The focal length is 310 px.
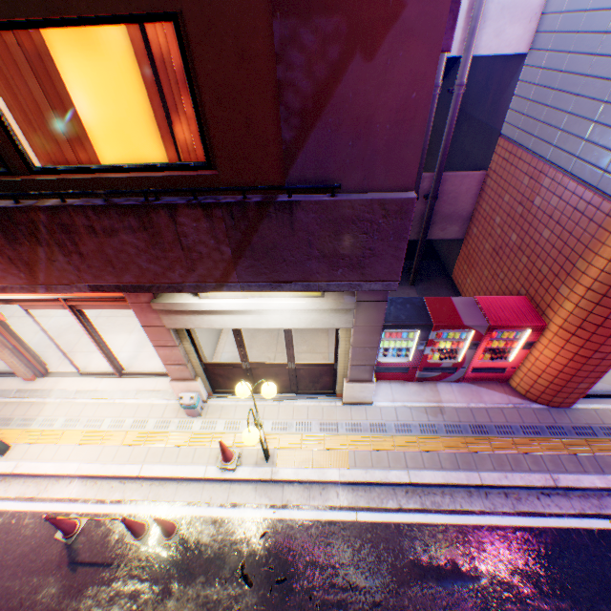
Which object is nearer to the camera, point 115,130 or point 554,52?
point 115,130

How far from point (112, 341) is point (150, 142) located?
6699 millimetres

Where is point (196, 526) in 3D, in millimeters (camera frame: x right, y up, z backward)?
(-2069, -4182, -5781)

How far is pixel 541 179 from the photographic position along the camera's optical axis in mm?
6316

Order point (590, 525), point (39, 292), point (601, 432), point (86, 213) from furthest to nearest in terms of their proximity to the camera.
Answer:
point (601, 432), point (590, 525), point (39, 292), point (86, 213)

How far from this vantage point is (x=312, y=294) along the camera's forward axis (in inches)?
202

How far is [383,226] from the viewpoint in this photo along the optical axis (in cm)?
327

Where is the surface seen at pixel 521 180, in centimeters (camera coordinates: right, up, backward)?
(492, 283, -695)

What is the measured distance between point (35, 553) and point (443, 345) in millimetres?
8905

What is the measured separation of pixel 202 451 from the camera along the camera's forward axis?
21.7ft

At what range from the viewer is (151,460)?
6.51m

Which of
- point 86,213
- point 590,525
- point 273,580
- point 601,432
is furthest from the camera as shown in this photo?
point 601,432

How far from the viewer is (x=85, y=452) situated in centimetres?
670

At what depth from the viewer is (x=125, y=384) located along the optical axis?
7.99 meters

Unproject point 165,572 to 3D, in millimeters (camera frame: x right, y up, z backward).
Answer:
(-2427, -4630, -5301)

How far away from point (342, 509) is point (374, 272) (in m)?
4.87

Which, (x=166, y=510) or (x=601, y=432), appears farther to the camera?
(x=601, y=432)

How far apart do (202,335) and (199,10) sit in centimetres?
614

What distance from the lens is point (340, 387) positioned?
7.13m

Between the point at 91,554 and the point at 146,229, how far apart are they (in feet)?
20.1

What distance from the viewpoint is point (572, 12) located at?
5.54m

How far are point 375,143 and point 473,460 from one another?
644cm

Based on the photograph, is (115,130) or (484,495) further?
(484,495)
